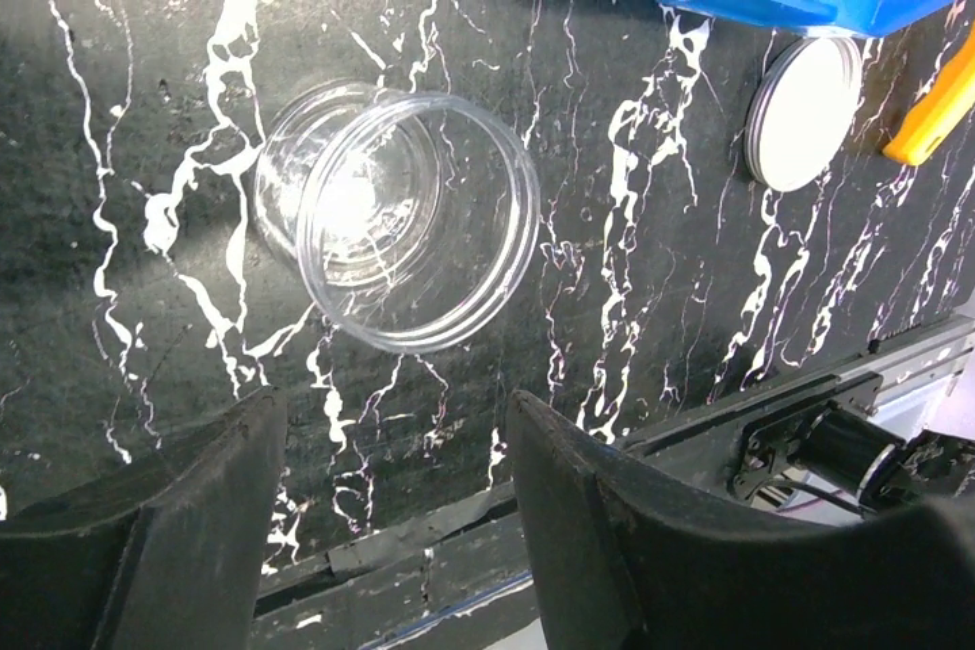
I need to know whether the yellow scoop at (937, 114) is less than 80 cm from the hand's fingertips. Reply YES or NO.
YES
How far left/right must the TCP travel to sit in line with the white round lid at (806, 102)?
23.4 cm right
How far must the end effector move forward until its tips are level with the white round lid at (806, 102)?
23.2 cm
